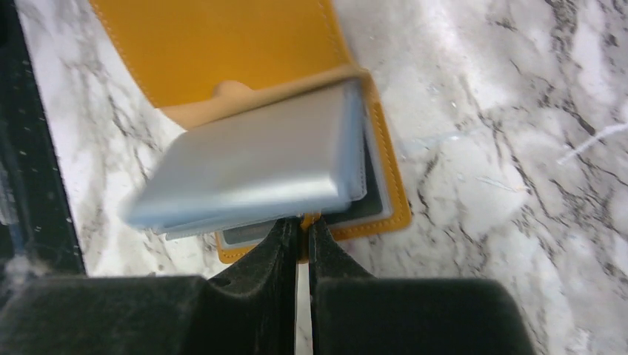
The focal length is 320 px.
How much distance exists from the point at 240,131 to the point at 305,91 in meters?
0.033

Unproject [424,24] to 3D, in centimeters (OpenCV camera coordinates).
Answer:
(4.8, -6.8, 14.0)

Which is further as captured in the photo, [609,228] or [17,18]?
[17,18]

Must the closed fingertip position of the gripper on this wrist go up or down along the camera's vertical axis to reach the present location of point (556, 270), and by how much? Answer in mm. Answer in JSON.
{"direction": "down", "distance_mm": 18}

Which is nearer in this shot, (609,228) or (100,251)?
(609,228)

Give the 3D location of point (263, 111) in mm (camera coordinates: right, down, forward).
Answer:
(-23, -30, 143)

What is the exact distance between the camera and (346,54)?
0.437 feet

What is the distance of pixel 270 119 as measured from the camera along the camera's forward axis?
13.4cm

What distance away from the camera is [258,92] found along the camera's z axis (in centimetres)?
14.2

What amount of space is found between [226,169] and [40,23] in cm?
22.9

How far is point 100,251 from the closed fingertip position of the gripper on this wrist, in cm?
16.4

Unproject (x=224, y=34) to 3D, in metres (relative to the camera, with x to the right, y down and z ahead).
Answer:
(-0.037, -0.059, 0.129)

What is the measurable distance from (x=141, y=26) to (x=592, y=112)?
0.182m

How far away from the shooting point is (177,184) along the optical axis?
12.1 cm

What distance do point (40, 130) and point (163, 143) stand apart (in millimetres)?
121

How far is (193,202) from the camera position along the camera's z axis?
0.365 ft

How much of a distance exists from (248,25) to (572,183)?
14.1 cm

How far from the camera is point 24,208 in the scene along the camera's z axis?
0.814 feet

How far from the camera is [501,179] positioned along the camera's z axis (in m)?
0.133

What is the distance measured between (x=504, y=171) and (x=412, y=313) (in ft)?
0.405

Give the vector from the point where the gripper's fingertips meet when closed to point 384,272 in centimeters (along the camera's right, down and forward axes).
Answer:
(3.8, 2.5, 0.3)

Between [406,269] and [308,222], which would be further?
[406,269]

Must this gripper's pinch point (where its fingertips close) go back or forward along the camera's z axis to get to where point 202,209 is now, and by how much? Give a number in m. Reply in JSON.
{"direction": "back", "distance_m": 0.039}

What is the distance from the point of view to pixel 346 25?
0.152 m

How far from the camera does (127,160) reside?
0.679ft
